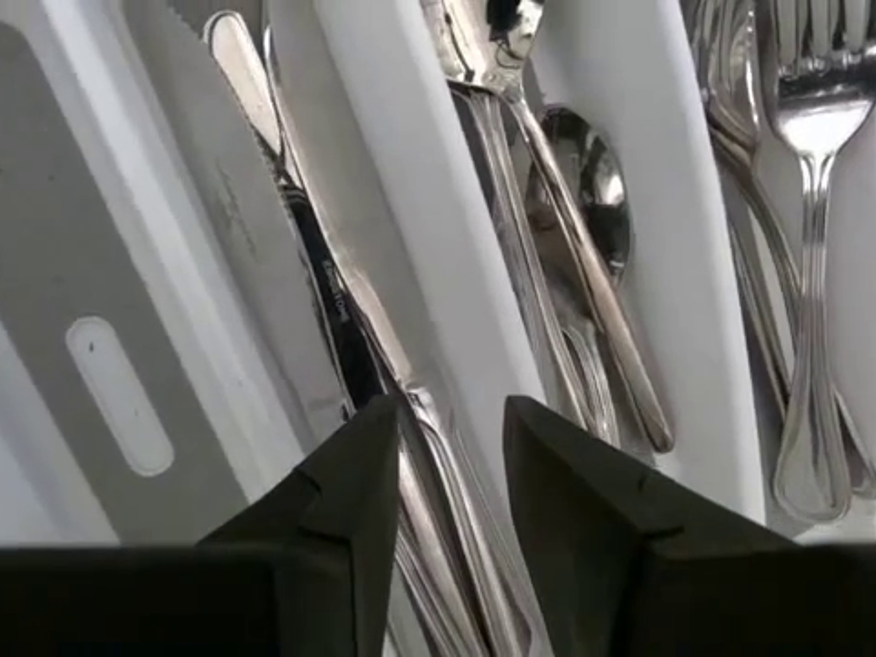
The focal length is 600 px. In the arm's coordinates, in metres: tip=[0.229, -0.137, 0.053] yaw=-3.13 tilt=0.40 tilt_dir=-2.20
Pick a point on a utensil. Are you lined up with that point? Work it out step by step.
Utensil: at (822, 37)
Going straight down, the gripper lands at: (390, 388)
Offset right in the image ≈ 0.110 m
Offset up in the image ≈ 0.093 m
Image right, in the arm's axes = (cos(yaw), sin(yaw)) = (cos(-3.13), sin(-3.13)) = (-1.000, -0.012)
Image up, in the arm's axes = (-sin(yaw), cos(yaw)) = (0.012, -1.000)
Move = offset right * image right + offset up * image up = 0.110 * (-1.000, -0.012) + 0.093 * (0.012, -1.000) = (-0.109, -0.094) m
Target = tip + move = (0.229, -0.137) + (-0.109, -0.094) = (0.120, -0.231) m
Length of the move = sqrt((-0.109)^2 + (-0.094)^2) = 0.144 m
Lined up (within 0.02 m)? 0.144 >= 0.02, so no
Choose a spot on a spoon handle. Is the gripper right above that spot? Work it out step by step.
Spoon handle: at (599, 291)
Going straight down, the gripper lands at: (390, 388)
Offset right in the image ≈ 0.054 m
Offset up in the image ≈ 0.025 m
Image right, in the arm's axes = (cos(yaw), sin(yaw)) = (cos(-3.13), sin(-3.13)) = (-1.000, -0.012)
Image up, in the arm's axes = (-sin(yaw), cos(yaw)) = (0.012, -1.000)
Move = offset right * image right + offset up * image up = 0.054 * (-1.000, -0.012) + 0.025 * (0.012, -1.000) = (-0.054, -0.026) m
Target = tip + move = (0.229, -0.137) + (-0.054, -0.026) = (0.175, -0.163) m
Length of the move = sqrt((-0.054)^2 + (-0.026)^2) = 0.060 m
Lined up (within 0.02 m)? 0.060 >= 0.02, so no
